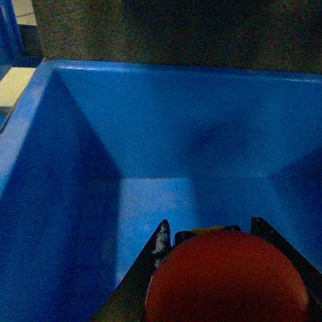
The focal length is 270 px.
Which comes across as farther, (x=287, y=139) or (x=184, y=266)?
(x=287, y=139)

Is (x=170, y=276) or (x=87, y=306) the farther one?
(x=87, y=306)

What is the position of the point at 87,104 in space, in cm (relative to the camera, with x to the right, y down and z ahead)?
(-7.7, -5.9, 29.4)

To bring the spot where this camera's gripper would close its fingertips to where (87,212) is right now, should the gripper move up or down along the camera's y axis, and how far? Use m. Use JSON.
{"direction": "down", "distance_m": 0.039}

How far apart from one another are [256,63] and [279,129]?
0.306ft

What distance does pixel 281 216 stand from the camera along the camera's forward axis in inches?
14.09

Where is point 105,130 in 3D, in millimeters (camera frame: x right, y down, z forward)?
(-63, -35, 321)

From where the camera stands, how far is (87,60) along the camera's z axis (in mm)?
274

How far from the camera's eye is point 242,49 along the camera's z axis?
28.2 centimetres

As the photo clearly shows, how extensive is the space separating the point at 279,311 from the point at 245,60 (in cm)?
27.6

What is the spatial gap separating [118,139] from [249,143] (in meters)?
0.170

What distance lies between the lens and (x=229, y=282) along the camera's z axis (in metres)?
0.059

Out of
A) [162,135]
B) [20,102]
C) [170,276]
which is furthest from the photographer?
[162,135]

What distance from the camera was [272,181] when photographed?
1.308 ft

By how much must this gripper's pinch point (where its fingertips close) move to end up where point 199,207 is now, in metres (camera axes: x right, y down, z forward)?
(0.033, 0.038, 0.262)

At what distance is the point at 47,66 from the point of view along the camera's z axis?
0.868 ft

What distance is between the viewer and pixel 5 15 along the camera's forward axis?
0.658m

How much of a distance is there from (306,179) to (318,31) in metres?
0.222

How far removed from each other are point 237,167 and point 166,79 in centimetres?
17.4

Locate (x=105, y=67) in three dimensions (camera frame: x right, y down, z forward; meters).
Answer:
(-0.053, -0.090, 0.270)

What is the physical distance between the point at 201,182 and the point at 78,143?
17.4cm

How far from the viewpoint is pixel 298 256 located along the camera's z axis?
70 mm

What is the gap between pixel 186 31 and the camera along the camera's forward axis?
267 millimetres

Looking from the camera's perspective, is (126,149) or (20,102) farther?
(126,149)

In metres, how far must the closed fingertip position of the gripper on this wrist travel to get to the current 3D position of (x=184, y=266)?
0.036

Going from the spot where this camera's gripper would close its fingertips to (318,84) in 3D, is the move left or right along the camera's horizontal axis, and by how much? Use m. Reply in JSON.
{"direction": "right", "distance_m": 0.160}

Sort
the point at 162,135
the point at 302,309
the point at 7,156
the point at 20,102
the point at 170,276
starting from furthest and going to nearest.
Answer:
1. the point at 162,135
2. the point at 20,102
3. the point at 7,156
4. the point at 170,276
5. the point at 302,309
